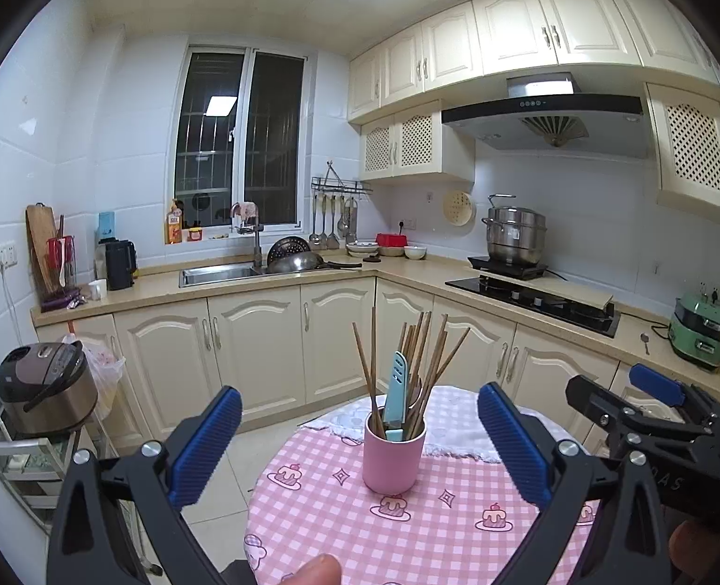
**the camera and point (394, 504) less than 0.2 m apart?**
no

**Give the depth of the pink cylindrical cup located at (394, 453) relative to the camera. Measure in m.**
The pink cylindrical cup located at (394, 453) sits about 0.311 m away.

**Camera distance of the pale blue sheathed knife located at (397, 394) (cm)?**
The pale blue sheathed knife located at (397, 394) sits about 37.0 cm away.

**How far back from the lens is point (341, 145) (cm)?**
Looks like 184.0 cm.

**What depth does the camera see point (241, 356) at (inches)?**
Point (241, 356) sits about 47.5 in away.

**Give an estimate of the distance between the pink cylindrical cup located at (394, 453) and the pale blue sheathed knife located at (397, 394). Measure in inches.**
Close to 3.3 in.

